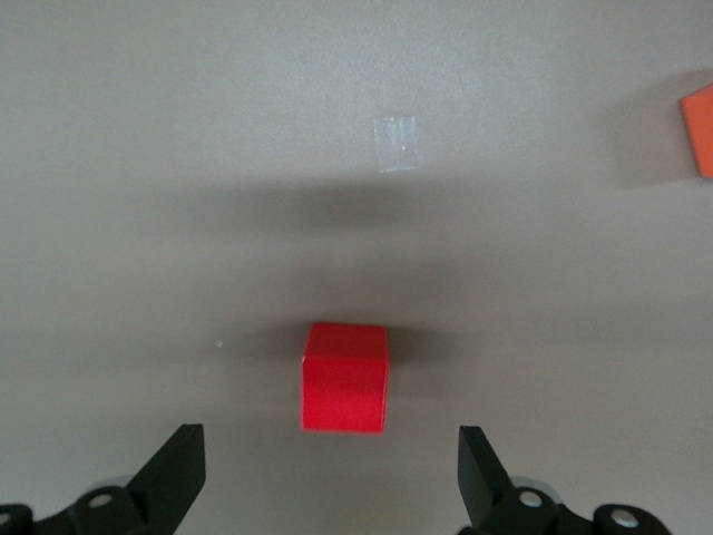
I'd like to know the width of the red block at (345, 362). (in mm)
About 47mm.
